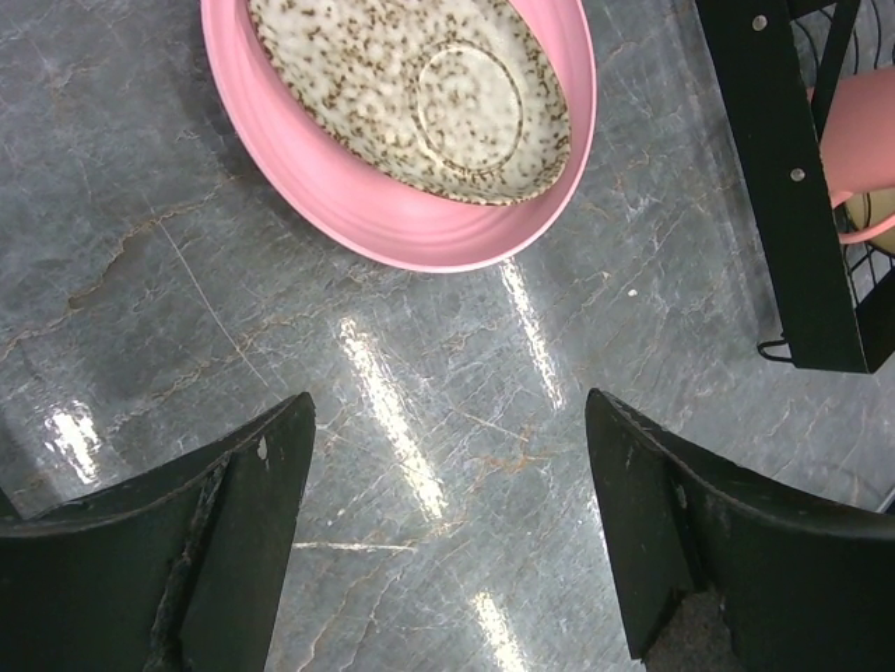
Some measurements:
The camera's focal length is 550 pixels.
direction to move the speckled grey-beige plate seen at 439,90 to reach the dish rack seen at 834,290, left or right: right
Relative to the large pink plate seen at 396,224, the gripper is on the right.
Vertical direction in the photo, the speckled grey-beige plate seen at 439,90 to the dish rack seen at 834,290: down.
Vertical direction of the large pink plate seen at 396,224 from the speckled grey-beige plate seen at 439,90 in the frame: down
